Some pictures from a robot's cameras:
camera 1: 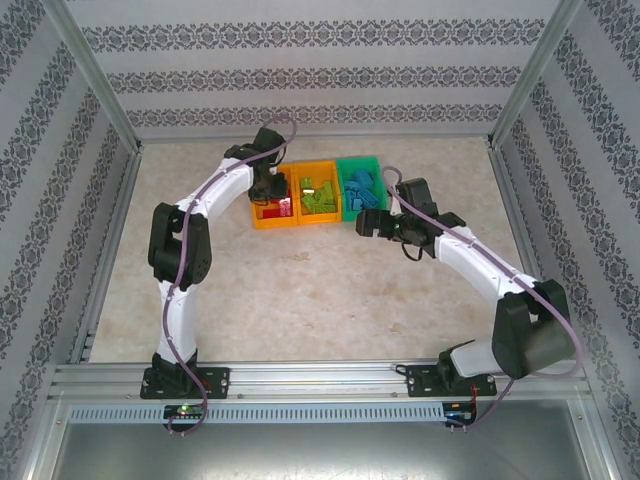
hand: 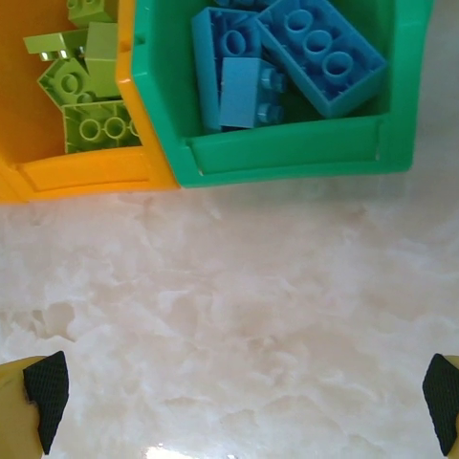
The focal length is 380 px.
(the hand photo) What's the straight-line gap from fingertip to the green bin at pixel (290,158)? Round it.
12 centimeters.
